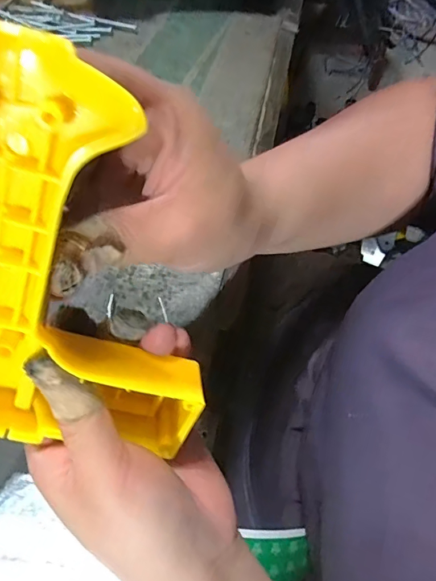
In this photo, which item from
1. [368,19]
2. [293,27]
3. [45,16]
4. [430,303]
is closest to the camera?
[430,303]

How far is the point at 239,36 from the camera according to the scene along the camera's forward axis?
0.400 meters

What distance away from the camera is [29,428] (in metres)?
0.173

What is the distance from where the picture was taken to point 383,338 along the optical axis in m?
0.225

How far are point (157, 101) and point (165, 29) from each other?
33.0 centimetres

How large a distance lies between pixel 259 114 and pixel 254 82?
33 millimetres

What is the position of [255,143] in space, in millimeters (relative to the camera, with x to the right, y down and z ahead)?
(31, -130, 363)

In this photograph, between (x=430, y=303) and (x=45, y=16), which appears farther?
(x=45, y=16)

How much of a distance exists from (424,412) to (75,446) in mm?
151

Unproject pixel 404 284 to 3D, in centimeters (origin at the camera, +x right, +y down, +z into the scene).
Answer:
(10.4, -0.4, 24.0)

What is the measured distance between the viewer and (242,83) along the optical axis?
15.00 inches

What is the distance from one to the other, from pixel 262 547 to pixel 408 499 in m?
0.113

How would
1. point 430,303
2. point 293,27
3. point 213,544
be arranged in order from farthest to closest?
point 293,27 → point 430,303 → point 213,544

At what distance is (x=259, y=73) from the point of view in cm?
38.8

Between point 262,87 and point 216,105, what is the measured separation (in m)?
0.046

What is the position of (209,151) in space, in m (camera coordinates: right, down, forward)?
(-0.004, -0.053, 0.155)

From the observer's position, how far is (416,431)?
19.2cm

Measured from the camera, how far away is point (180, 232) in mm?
156

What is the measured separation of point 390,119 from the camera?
0.979 ft

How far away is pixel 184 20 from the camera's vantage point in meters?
0.403

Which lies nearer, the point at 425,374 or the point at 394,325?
the point at 425,374

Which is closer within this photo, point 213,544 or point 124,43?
point 213,544
